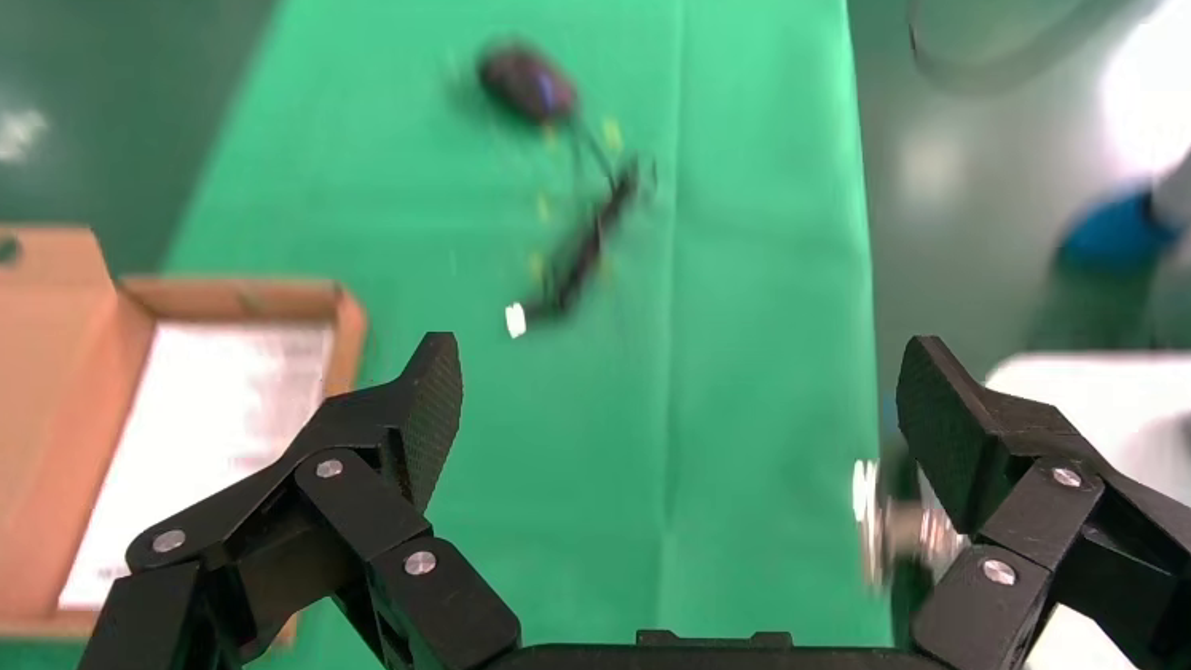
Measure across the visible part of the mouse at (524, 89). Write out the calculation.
Actual size ≈ 5.3 cm
Endpoints: (511, 108), (546, 59)
Size in the image = √((546 − 511)² + (108 − 59)²) = 60 px
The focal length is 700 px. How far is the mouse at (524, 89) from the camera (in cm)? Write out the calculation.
Depth = focal length × actual size / size in the image = 700 × 5.3 / 60 = 61.8 cm
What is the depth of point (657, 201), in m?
0.570
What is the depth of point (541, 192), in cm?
57.8
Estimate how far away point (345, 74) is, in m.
0.645
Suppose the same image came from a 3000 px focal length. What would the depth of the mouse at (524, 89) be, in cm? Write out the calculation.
Depth = focal length × actual size / size in the image = 3000 × 5.3 / 60 = 265.0 cm
